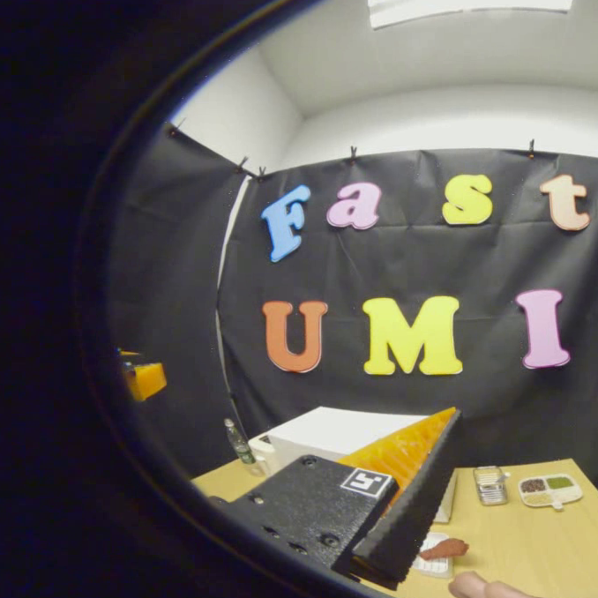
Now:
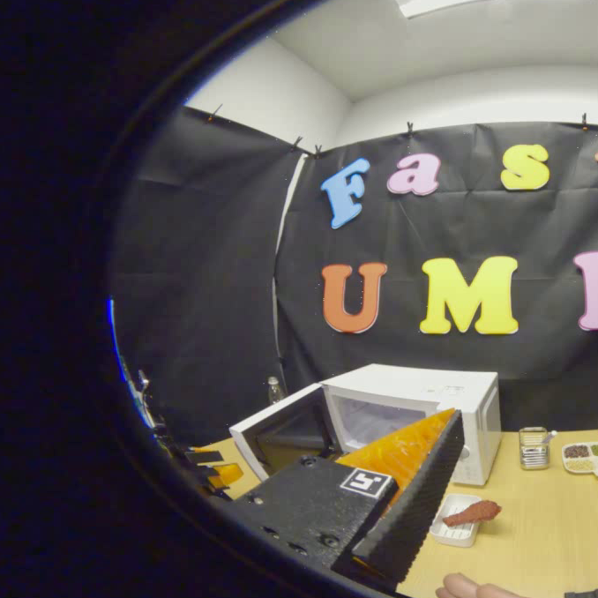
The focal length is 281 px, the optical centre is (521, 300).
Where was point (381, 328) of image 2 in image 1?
[325, 369]
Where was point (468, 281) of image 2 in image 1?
[410, 322]
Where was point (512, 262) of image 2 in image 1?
[454, 302]
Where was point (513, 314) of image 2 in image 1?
[457, 354]
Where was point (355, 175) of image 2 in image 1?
[296, 204]
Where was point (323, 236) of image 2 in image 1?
[263, 270]
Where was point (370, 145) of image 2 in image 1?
[312, 170]
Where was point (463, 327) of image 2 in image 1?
[408, 368]
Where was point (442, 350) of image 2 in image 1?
[388, 392]
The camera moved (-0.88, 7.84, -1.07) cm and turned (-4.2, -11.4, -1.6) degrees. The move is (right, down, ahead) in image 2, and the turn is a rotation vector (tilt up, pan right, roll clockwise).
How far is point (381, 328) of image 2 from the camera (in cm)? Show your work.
In image 1: (325, 369)
Lens distortion: too large to triangulate
Depth ≈ 96.4 cm
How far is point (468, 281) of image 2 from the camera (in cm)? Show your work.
In image 1: (410, 322)
Lens distortion: too large to triangulate
Depth ≈ 97.5 cm
